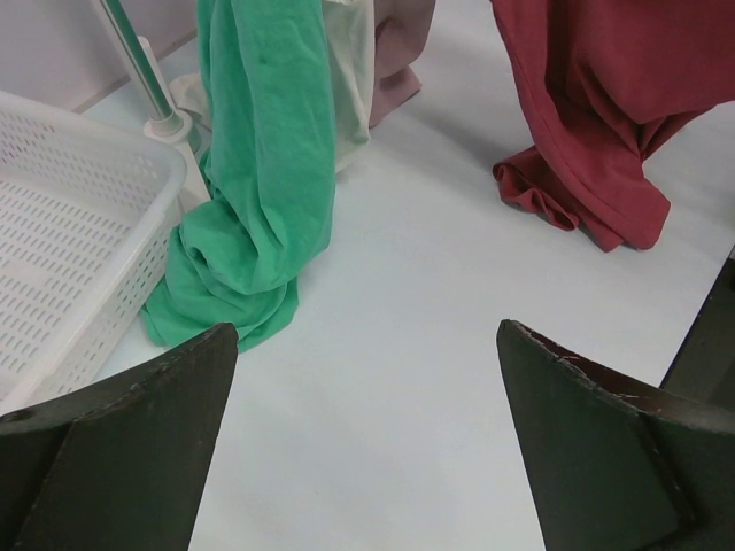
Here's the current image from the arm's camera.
left or right to line up w/ the long green garment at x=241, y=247? Reply in plain English.
left
if the hand moves 10 centimeters straight ahead, does it still fall short of the long green garment
Yes.
